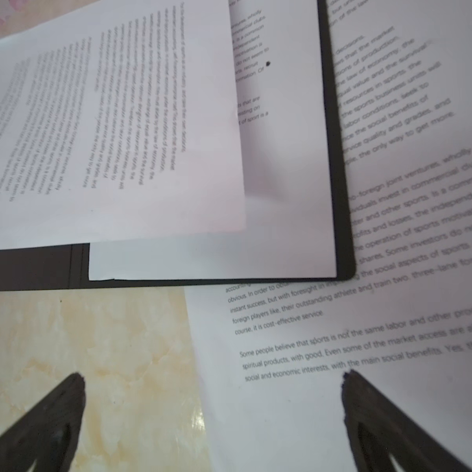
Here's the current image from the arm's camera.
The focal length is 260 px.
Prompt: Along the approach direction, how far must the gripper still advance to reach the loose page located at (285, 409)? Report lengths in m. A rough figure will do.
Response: 0.03 m

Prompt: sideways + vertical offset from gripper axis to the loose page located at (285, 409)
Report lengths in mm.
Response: right: 43 mm; down: 59 mm

